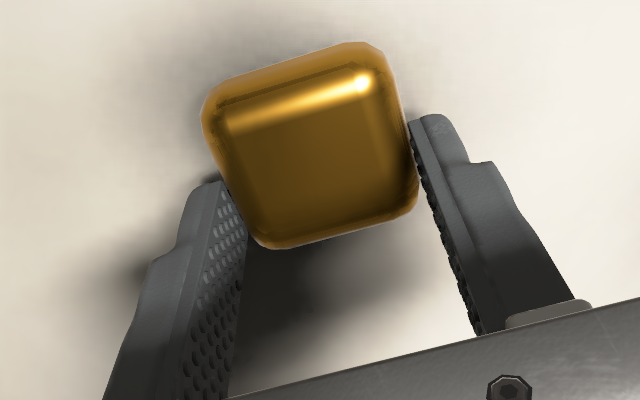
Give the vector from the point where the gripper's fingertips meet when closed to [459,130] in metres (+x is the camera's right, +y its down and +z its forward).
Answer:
(0.042, -0.016, 0.016)

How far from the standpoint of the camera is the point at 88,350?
219mm

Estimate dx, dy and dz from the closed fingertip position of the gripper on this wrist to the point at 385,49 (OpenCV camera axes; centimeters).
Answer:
(1.8, -3.7, 0.2)

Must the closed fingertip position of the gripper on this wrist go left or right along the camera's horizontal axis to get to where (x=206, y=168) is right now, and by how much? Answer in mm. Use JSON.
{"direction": "left", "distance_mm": 37}

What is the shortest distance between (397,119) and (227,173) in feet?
0.15

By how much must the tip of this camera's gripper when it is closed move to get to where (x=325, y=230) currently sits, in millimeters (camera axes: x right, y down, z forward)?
(1, 14, -1)

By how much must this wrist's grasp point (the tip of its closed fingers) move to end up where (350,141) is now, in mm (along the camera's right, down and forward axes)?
(7, -9, -17)

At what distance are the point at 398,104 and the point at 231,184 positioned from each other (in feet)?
0.16

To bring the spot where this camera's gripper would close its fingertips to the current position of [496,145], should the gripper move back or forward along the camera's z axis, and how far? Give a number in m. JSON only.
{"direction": "forward", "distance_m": 0.020}

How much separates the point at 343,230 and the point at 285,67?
4.7 centimetres

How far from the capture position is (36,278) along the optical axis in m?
0.20

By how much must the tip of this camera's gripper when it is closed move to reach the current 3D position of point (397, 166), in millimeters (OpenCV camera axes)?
(19, -3, -11)

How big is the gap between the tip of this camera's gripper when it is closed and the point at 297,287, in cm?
6.3

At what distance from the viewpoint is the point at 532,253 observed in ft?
0.30

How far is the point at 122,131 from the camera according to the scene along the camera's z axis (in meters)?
0.17

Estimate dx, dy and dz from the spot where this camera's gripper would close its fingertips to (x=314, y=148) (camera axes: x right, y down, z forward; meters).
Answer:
(-0.002, -0.007, -0.016)

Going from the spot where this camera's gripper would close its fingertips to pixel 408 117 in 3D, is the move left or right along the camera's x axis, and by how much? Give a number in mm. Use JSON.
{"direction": "right", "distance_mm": 26}

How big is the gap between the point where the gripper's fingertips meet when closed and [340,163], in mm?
15

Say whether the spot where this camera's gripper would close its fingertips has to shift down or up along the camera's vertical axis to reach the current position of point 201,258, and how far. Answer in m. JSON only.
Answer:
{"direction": "down", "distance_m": 0.019}

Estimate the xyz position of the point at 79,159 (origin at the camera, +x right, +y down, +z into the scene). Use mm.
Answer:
(-75, -13, 172)
